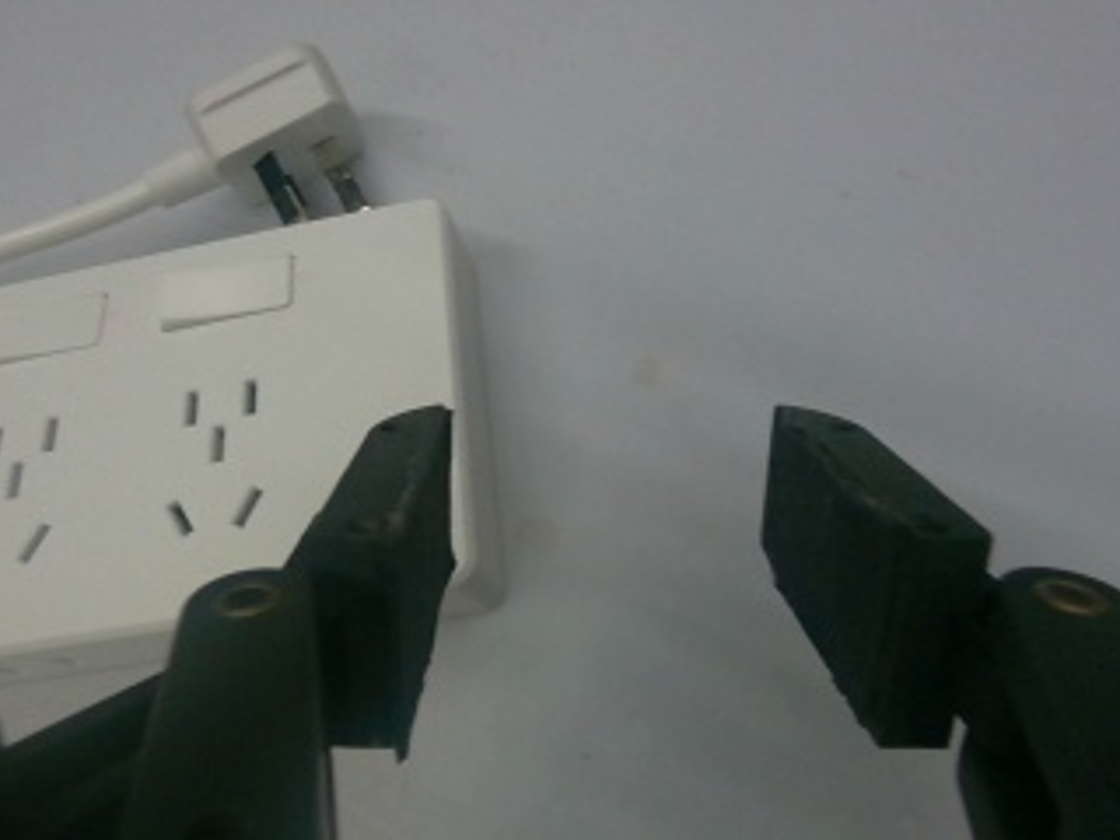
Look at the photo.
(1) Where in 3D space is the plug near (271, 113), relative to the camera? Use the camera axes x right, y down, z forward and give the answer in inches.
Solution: (-2.4, -2.8, 6.8)
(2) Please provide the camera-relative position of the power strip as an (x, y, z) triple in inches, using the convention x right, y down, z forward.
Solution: (-3.7, 0.1, 6.1)
